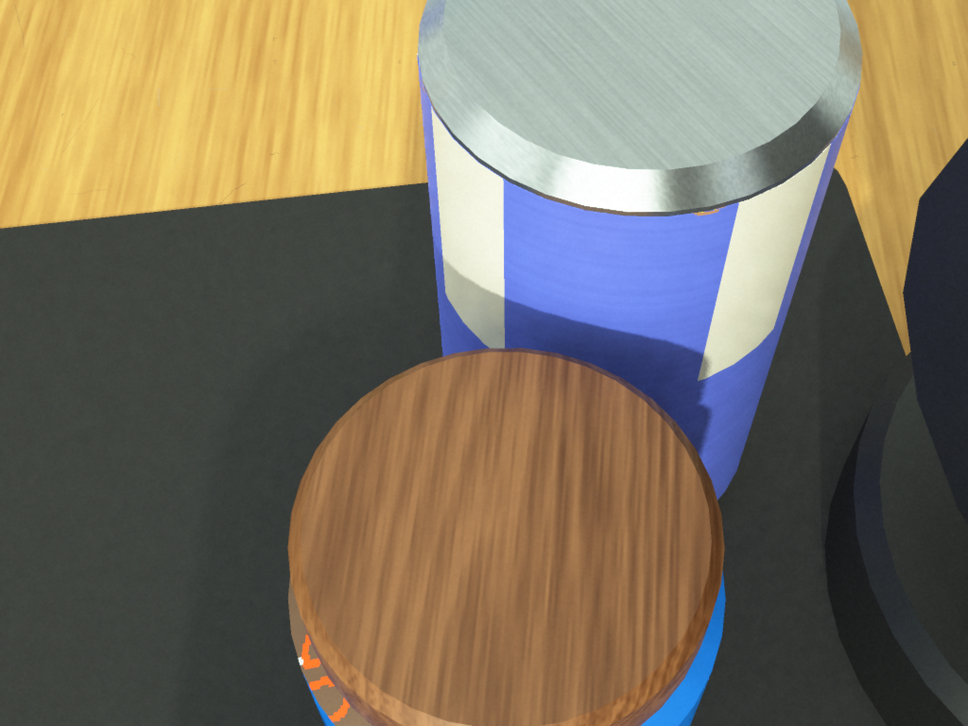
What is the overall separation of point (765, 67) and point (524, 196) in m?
0.039

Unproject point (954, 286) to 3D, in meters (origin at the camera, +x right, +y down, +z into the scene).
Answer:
(0.072, -0.012, 0.197)

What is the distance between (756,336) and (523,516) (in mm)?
62

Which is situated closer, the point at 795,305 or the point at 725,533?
the point at 725,533

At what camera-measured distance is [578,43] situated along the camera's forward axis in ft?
0.616

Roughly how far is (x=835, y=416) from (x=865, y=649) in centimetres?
6.2

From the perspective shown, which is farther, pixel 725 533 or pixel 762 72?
pixel 725 533

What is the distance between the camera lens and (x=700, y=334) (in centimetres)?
20.5

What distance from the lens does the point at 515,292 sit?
0.202m

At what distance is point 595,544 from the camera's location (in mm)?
176

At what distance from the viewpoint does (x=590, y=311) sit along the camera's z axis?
19.8cm

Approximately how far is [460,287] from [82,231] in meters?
0.147

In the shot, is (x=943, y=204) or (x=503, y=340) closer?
(x=943, y=204)

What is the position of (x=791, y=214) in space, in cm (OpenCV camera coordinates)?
(4.5, -2.2, 18.9)

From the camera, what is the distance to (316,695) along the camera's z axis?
0.186m

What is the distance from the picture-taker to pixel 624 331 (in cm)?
20.1

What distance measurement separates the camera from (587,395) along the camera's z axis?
18.8 cm
